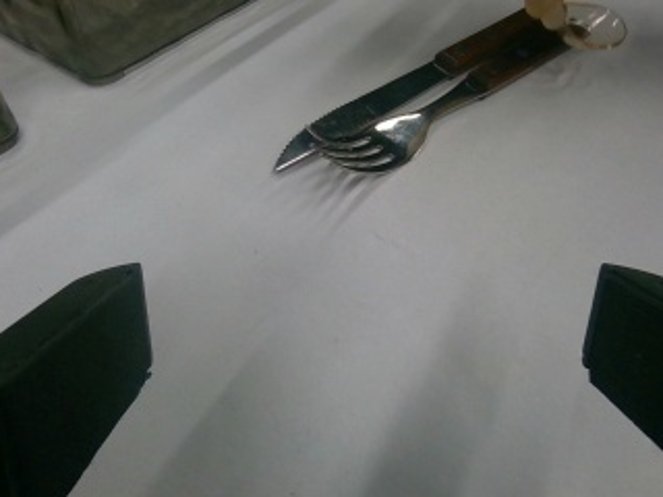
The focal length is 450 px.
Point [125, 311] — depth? 7.7 cm
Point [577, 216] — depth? 17.5 cm
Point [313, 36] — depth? 23.1 cm
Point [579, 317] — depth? 14.7 cm
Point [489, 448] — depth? 12.0 cm
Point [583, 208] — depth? 17.8 cm
